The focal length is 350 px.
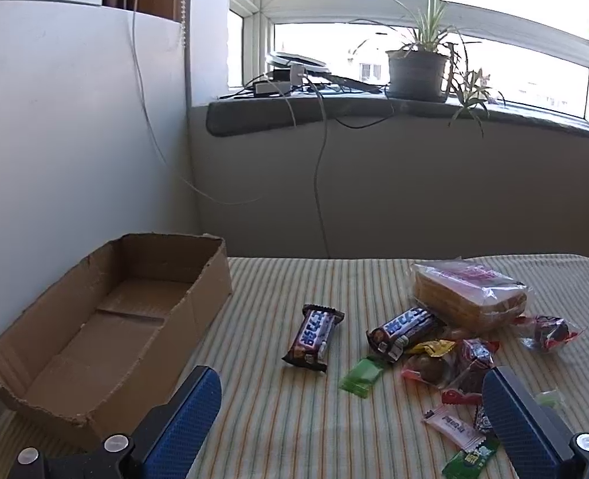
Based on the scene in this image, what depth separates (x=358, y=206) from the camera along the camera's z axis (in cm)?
77.8

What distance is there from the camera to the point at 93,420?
171 mm

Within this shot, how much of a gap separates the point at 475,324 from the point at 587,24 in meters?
1.87

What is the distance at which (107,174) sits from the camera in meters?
0.48

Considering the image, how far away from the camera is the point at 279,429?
0.23 meters

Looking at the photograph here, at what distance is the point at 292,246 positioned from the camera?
838mm

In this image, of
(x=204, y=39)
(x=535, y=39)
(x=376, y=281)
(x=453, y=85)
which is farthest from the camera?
(x=535, y=39)

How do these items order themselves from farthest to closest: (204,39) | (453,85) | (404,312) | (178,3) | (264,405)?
(204,39), (178,3), (453,85), (404,312), (264,405)

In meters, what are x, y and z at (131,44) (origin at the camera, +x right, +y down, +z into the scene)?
(-0.287, -0.329, 0.485)

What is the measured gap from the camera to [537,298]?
34.3 cm

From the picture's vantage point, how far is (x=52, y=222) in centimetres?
36.5

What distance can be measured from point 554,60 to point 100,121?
177.8 cm

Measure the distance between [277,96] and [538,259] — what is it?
0.66 meters

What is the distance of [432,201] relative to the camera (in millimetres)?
751

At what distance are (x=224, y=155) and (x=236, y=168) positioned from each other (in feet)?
0.13

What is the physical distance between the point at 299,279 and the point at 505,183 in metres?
0.60

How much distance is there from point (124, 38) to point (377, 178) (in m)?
0.58

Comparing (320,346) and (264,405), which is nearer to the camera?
(264,405)

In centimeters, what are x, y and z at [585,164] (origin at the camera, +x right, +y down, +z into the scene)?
(72.9, -21.6, 66.1)

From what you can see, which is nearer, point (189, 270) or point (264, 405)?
point (264, 405)

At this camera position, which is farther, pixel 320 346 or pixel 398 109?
pixel 398 109

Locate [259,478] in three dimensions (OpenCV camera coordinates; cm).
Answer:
(-2.9, 15.5, 19.3)

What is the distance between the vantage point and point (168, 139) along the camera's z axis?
26.34 inches
